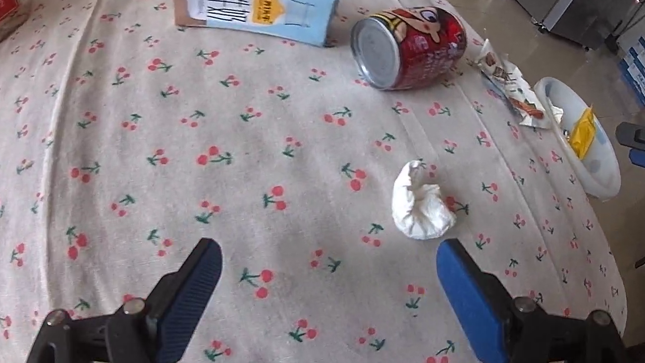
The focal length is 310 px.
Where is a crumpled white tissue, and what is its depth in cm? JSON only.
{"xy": [420, 205], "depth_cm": 15.3}
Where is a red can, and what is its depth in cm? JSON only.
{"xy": [408, 51], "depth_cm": 17.4}
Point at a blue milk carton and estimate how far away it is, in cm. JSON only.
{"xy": [257, 2], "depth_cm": 18.4}
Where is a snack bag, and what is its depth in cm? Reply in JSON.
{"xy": [514, 89], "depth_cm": 26.2}
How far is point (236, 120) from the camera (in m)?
0.172
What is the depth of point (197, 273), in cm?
8.9
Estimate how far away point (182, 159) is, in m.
0.152
